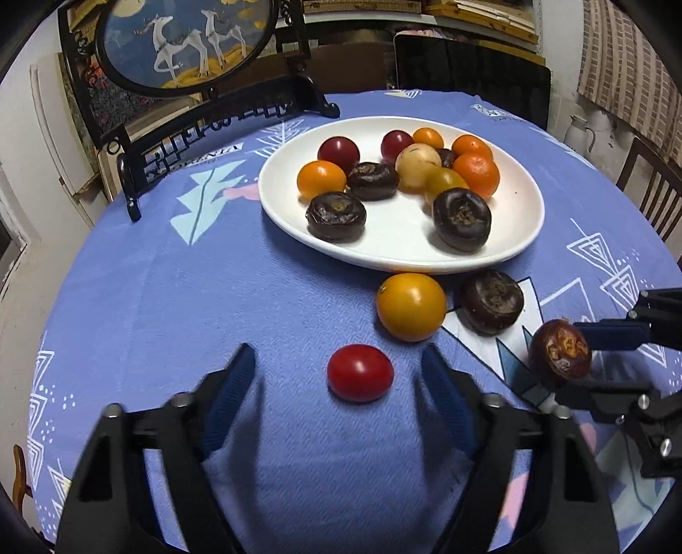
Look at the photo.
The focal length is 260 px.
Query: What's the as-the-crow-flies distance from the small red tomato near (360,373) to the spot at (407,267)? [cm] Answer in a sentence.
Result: They're about 5.8 centimeters apart.
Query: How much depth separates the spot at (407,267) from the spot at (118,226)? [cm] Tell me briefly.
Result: 14.2 centimeters more distance.
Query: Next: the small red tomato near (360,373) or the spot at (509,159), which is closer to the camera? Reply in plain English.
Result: The small red tomato near (360,373), by the look of it.
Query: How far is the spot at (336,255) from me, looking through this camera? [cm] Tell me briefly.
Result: Roughly 14.3 centimeters.
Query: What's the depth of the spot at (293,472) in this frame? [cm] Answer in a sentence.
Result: The depth is 10.1 centimeters.
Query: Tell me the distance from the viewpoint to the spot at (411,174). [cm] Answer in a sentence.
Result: The camera is 19.8 centimeters from the spot at (411,174).
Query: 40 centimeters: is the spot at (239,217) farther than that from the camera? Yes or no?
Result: no
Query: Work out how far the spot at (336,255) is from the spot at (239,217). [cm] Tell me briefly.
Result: Roughly 13.6 centimeters in a straight line.
